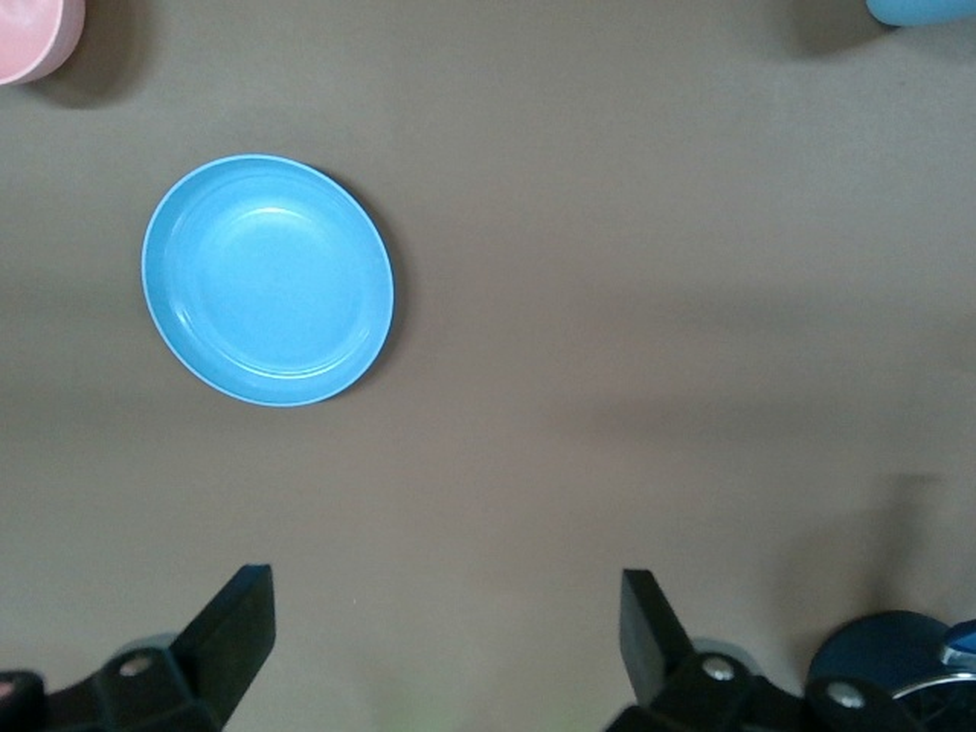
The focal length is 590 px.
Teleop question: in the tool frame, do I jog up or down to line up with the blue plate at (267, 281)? Up.
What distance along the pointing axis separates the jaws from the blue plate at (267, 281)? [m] 0.326 m.
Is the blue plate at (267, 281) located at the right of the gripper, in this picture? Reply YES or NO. NO.
